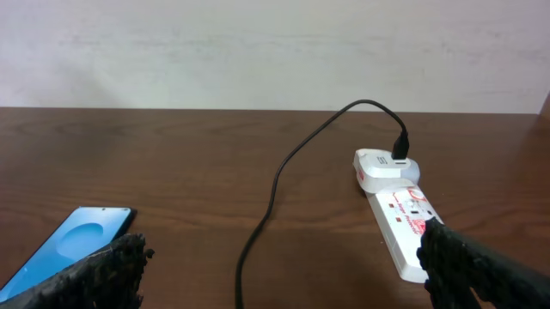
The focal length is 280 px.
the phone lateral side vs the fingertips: left
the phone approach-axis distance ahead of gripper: 0.179 m
